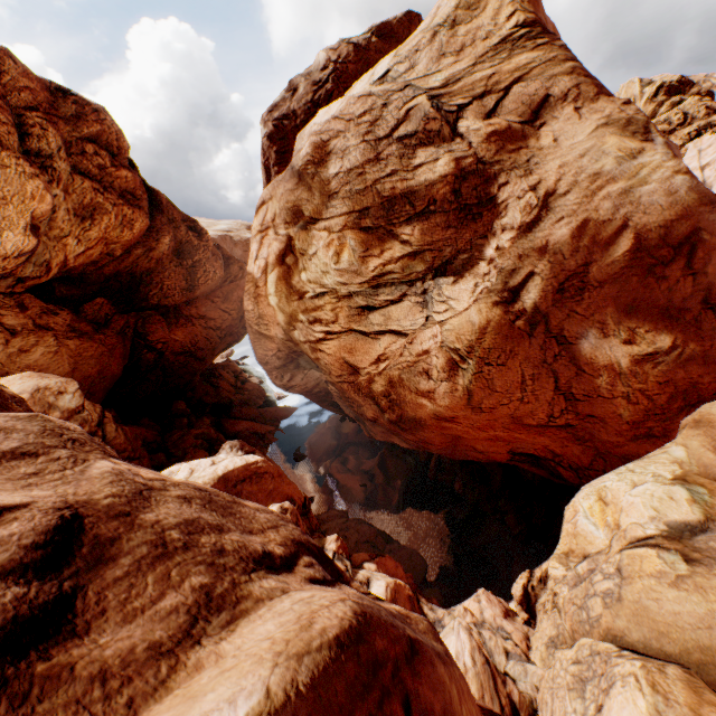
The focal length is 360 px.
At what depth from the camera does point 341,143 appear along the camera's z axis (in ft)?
62.8

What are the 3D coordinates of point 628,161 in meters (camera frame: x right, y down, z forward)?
(10.76, -7.82, 14.26)

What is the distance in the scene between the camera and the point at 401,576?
14492mm

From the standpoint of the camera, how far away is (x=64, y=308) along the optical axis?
2892 cm

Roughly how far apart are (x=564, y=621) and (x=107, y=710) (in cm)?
1207

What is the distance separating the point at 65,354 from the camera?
27.1 metres

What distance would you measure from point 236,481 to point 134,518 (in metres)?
9.12

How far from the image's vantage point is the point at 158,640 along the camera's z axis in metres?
2.86

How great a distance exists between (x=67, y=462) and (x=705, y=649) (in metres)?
11.2

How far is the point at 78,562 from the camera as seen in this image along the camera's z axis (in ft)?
10.6

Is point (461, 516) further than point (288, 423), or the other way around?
point (288, 423)

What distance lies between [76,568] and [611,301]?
17484 millimetres

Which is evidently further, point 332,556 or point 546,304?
point 546,304

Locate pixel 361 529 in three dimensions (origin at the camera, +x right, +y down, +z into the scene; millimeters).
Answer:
(254, 11123, 23188)

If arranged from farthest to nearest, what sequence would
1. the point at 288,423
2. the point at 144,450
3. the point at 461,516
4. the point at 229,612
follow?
1. the point at 288,423
2. the point at 461,516
3. the point at 144,450
4. the point at 229,612

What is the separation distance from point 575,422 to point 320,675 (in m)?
16.1

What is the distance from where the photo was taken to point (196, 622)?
3.15 m

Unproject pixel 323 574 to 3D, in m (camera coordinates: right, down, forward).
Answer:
(-0.52, 3.28, 5.42)

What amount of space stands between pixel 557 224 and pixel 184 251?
97.7 feet

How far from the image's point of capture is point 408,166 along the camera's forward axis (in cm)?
1761

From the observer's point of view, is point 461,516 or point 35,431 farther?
point 461,516

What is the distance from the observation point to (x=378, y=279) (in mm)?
18422

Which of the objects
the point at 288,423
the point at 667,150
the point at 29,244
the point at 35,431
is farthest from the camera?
the point at 288,423
